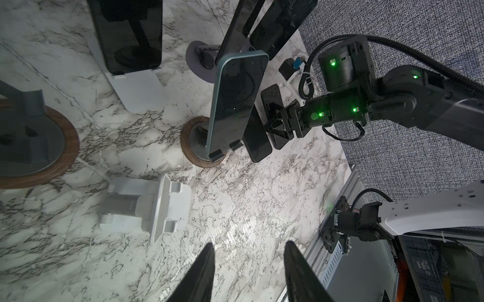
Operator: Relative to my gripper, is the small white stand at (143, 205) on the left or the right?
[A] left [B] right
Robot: A
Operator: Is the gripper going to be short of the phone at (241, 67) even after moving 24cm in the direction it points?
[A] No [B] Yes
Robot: A
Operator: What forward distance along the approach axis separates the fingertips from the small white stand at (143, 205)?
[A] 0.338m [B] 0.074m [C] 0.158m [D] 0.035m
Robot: B
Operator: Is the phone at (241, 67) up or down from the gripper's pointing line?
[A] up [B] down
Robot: A
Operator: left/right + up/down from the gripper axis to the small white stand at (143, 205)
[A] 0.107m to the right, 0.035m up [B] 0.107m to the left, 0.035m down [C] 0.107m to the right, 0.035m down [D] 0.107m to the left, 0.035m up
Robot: B
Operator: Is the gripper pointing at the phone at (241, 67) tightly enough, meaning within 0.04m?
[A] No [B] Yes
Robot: A
